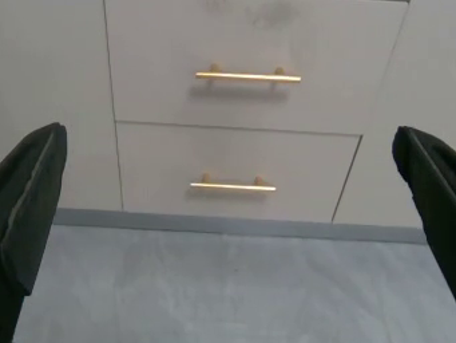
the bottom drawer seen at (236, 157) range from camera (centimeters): 76.3
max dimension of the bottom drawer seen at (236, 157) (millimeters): 405
